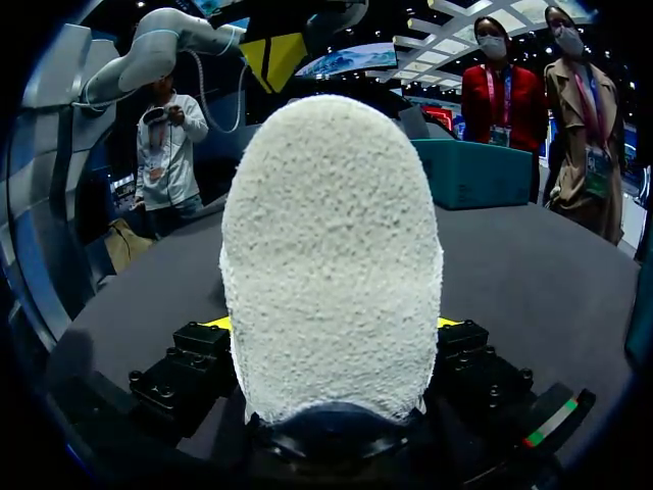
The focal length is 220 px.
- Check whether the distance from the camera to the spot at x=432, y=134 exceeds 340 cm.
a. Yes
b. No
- b.
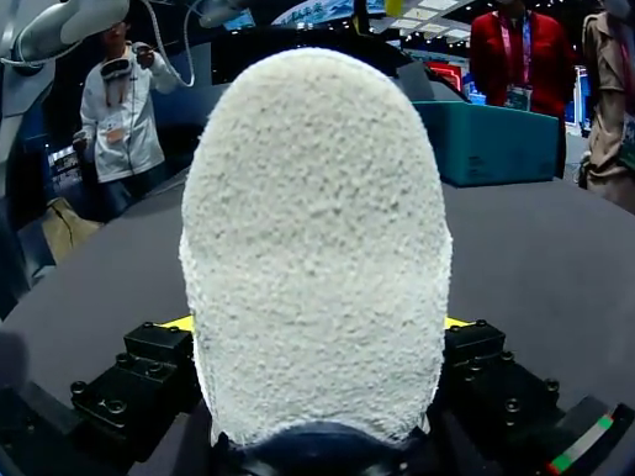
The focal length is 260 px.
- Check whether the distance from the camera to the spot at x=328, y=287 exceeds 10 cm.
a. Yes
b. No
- b.
